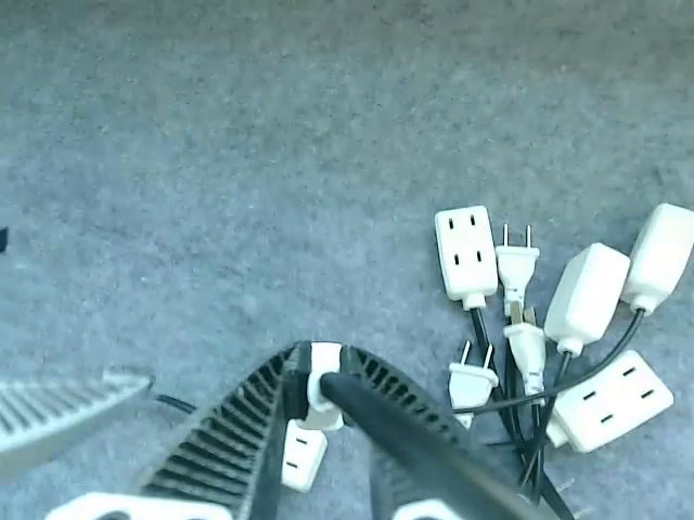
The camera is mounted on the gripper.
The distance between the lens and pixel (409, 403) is 4in.
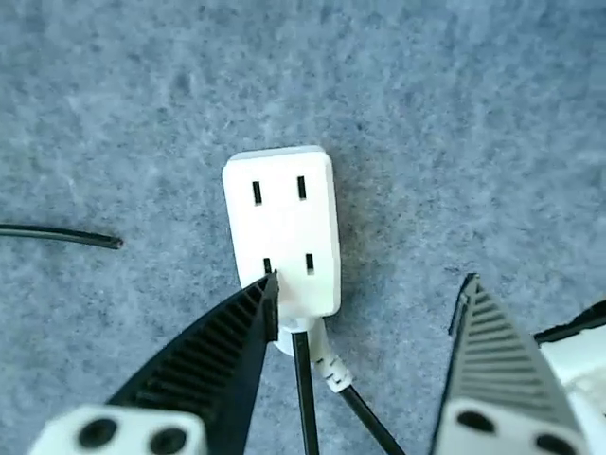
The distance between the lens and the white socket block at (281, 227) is 5in.
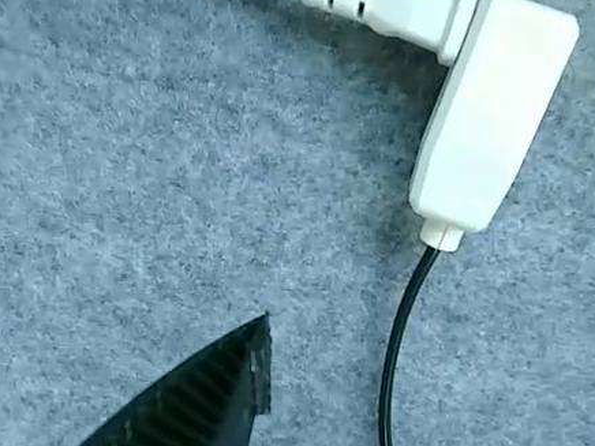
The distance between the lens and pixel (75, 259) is 7in.
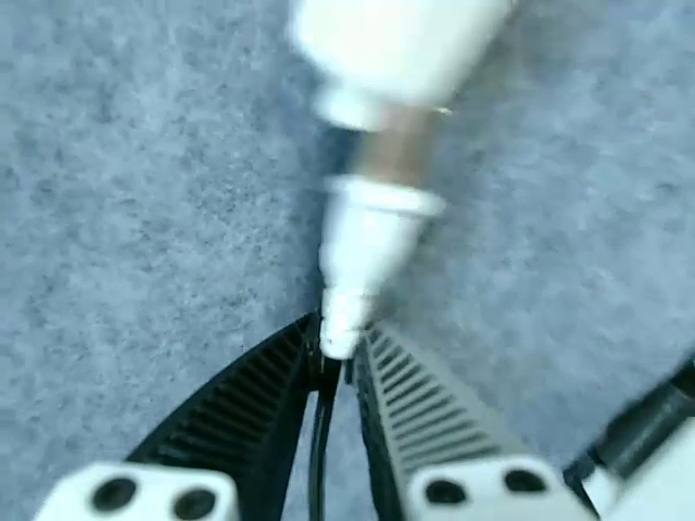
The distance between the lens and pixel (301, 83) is 4in.
